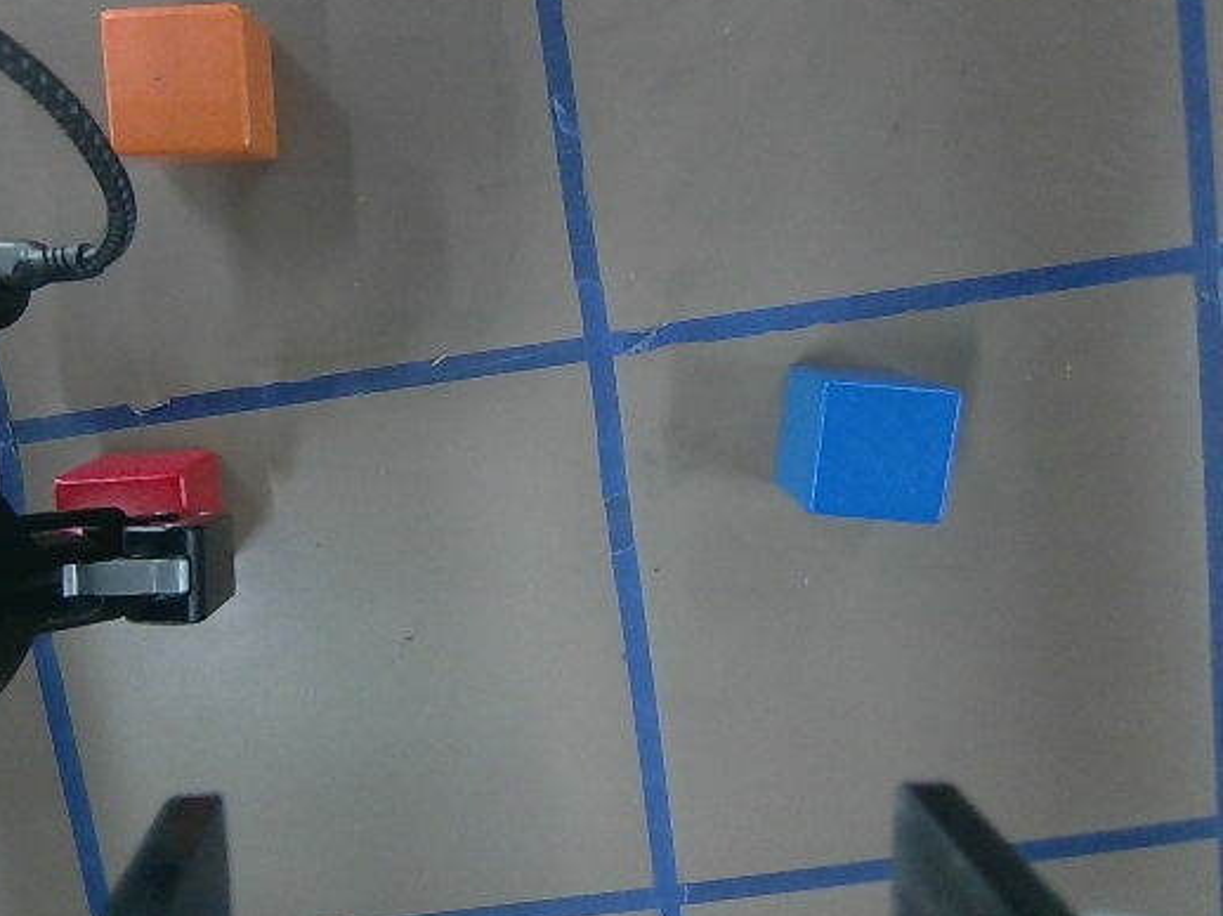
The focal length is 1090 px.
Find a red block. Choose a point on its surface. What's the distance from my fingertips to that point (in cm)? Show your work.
Where the fingertips would meet: at (555, 820), depth: about 16.0 cm
Red block: at (175, 482), depth: about 40.7 cm
Ahead = object depth - fingertip depth = 40.7 - 16.0 = 24.7 cm
Right of the fingertips: about -12.5 cm
Down from the fingertips: about -3.3 cm
Straight-line distance = sqrt(ahead^2 + right^2 + down^2) = sqrt(24.7^2 + (-12.5)^2 + (-3.3)^2) = 27.9 cm
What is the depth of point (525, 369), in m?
0.439
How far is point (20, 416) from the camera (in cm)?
44.7
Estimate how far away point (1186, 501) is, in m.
0.441
